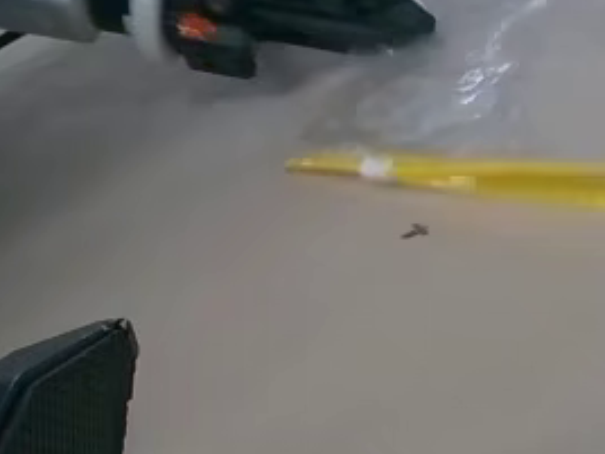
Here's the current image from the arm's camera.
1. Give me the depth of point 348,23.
35 centimeters
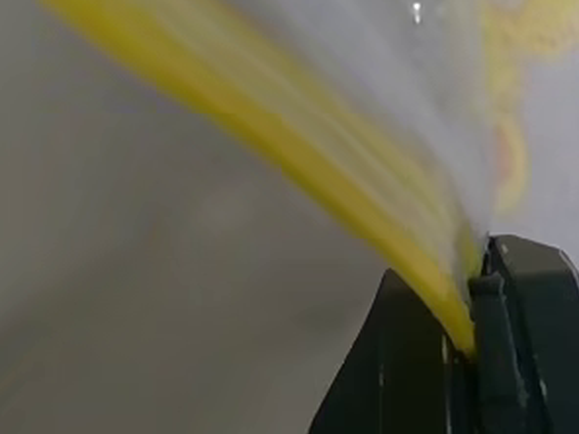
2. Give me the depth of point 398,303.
7 centimeters
